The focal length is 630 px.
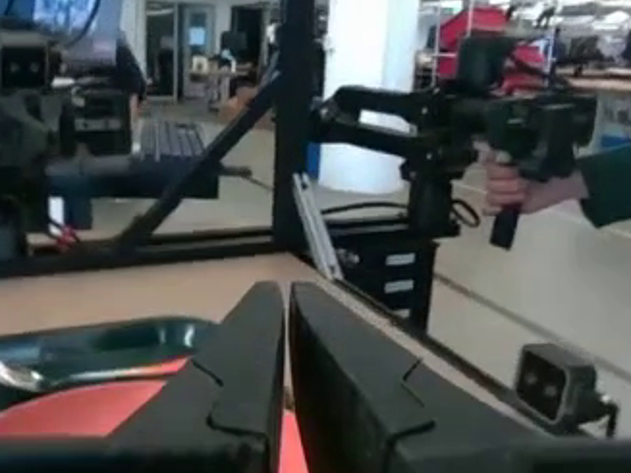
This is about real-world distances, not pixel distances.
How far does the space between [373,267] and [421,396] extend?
0.84m

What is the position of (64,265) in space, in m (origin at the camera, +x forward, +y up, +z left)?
(0.701, -0.034, 0.293)

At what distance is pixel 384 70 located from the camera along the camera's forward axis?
385.8 centimetres

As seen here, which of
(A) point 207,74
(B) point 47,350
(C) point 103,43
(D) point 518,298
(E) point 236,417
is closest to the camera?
(E) point 236,417

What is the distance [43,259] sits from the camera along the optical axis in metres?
0.69

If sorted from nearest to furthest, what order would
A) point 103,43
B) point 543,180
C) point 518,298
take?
point 543,180 < point 103,43 < point 518,298

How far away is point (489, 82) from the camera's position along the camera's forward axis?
832 millimetres

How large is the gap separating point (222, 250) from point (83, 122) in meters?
0.27

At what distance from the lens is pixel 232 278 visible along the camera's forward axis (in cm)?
72.7

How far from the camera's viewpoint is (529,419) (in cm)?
49.4

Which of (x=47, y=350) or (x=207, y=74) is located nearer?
(x=47, y=350)

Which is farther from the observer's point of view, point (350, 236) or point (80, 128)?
point (350, 236)

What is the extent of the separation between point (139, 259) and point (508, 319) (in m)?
2.26

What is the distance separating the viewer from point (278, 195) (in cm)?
81.9

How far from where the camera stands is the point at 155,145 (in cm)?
106.3

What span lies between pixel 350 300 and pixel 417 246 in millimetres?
274

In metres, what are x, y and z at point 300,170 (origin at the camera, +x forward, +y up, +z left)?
(0.812, 0.085, 0.022)

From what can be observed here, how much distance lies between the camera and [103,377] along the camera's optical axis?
1.578 ft

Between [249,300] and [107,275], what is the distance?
25.93 inches

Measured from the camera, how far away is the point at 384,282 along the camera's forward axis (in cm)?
91.7

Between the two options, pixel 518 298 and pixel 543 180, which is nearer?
pixel 543 180

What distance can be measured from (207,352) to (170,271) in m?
0.68

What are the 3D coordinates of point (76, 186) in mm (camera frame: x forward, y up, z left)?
(989, 82, 395)
